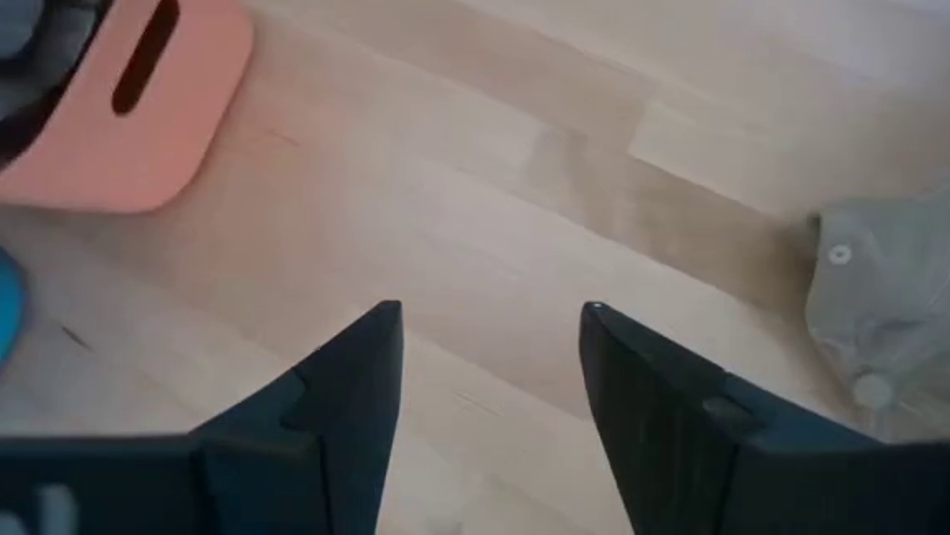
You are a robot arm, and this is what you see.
Relative to the end effector, the loose hat near x=906, y=296 falls on the right.
The range from the camera to the orange bin near x=132, y=98 is 0.251 m.
For the fingers to line up with the orange bin near x=132, y=98, the hand should shift 0.160 m left.
The axial distance from the jaws to the loose hat near x=906, y=296 is 0.109 m.
